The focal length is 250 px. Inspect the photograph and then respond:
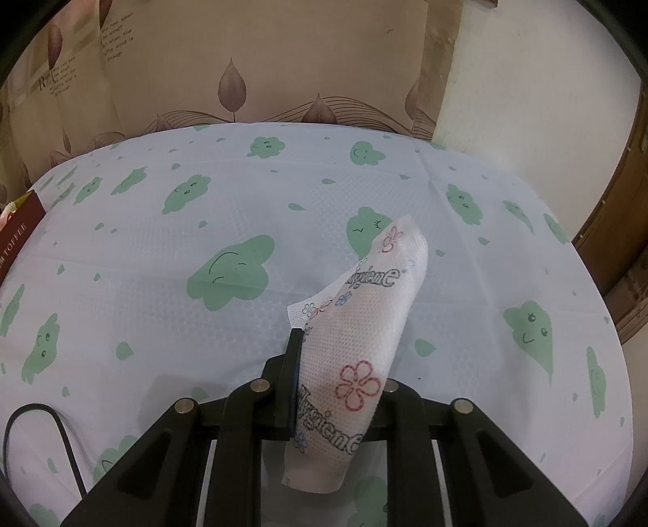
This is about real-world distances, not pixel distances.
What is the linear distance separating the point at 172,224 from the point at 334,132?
0.839ft

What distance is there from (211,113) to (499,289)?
0.464m

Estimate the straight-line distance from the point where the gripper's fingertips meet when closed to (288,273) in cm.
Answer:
5.2

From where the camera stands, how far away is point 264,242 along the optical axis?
0.562 ft

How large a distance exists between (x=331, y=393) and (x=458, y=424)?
0.136ft

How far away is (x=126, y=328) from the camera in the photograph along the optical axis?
0.118 meters

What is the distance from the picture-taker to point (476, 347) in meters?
0.130

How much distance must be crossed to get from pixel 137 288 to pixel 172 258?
3.4 centimetres

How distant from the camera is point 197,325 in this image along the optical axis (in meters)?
0.127

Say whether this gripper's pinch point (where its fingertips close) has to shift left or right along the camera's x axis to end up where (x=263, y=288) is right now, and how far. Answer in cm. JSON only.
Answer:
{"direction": "left", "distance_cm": 3.7}

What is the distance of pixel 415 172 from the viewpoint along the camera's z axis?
0.861 feet

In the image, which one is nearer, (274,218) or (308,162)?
(274,218)

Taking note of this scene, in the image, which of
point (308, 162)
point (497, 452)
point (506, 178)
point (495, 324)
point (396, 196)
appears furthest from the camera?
point (506, 178)

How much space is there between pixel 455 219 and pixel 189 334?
0.237 meters

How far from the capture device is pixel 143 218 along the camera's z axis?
0.184m

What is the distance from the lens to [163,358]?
0.111 m

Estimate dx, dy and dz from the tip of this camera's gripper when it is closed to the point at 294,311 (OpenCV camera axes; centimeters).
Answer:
(-1.7, -1.6, 0.9)

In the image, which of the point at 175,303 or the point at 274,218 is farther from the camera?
the point at 274,218

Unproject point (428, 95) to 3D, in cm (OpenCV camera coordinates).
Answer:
(15.6, -26.4, 27.4)

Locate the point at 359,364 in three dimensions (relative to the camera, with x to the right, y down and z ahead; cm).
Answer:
(1.1, 2.7, 7.1)

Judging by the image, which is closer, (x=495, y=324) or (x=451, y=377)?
(x=451, y=377)

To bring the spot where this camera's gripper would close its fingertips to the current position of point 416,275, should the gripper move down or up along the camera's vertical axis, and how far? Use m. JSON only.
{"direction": "up", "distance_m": 0.037}

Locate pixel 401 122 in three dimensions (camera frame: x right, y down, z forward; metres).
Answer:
(0.121, -0.233, 0.316)

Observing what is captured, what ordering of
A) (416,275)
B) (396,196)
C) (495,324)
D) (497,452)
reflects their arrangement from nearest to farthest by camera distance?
(497,452) → (416,275) → (495,324) → (396,196)

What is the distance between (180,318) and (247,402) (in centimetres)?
8.4

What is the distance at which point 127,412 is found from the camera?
0.285 ft

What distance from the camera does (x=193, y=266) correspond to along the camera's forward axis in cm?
15.3
